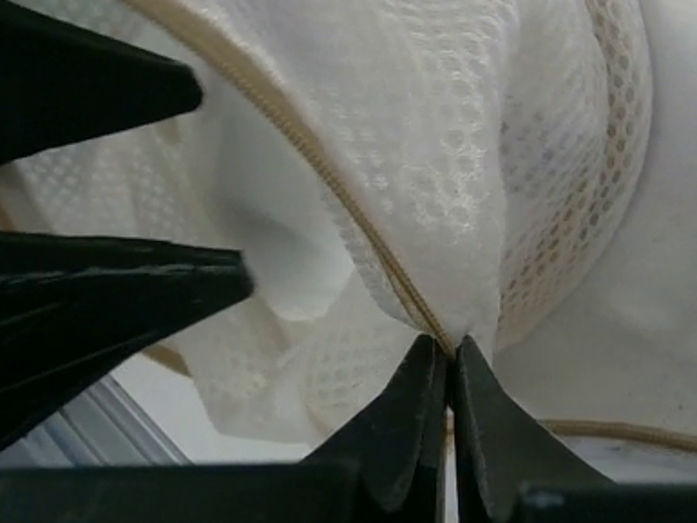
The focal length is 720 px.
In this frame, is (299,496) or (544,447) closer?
(299,496)

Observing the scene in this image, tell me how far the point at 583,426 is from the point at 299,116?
0.489 feet

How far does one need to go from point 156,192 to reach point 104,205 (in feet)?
0.049

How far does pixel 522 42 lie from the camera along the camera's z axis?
0.148m

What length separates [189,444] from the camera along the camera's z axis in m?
0.361

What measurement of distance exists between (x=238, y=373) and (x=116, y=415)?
208mm

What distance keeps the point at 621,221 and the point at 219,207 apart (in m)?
0.122

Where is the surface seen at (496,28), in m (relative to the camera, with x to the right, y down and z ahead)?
(0.030, -0.048, 0.141)

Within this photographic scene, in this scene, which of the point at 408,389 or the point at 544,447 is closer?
the point at 544,447

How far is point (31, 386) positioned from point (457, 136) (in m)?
0.097

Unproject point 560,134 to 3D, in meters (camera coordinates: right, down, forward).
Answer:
(0.051, -0.030, 0.165)

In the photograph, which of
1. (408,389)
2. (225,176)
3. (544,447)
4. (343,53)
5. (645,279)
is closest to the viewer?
(544,447)

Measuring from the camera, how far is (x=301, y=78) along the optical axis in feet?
0.404

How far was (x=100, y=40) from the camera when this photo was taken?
0.558ft

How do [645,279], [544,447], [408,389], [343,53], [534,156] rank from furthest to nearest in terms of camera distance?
[645,279]
[534,156]
[343,53]
[408,389]
[544,447]

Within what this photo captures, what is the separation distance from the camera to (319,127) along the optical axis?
12.0 cm

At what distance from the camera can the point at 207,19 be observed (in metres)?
0.122

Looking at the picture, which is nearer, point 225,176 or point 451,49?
point 451,49

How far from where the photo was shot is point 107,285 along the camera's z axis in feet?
0.453

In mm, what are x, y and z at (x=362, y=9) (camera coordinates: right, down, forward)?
(3, -49, 139)

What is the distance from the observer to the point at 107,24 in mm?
184

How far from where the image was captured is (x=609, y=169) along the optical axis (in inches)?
7.35

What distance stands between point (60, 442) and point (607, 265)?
13.71 inches
